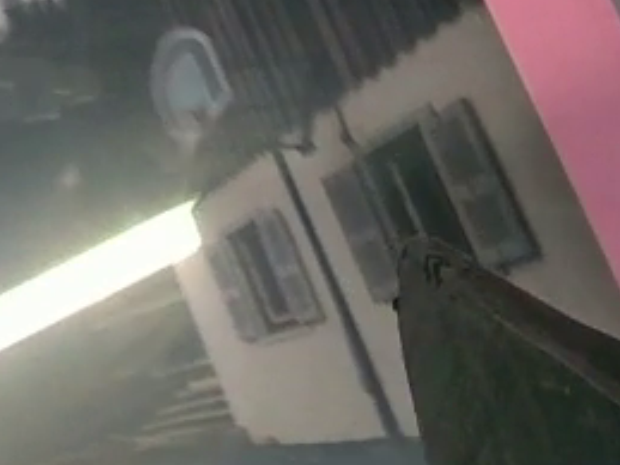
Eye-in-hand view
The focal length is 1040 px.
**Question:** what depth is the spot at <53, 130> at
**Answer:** 24.5 cm

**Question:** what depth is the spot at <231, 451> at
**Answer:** 23.9 cm

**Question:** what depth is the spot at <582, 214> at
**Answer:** 22.1 cm

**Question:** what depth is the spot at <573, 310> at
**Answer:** 22.3 cm

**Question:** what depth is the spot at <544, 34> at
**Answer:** 20.6 cm

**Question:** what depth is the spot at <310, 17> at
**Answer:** 23.1 cm

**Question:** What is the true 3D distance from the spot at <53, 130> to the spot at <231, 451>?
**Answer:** 8.5 cm

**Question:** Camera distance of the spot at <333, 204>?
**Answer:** 23.2 cm

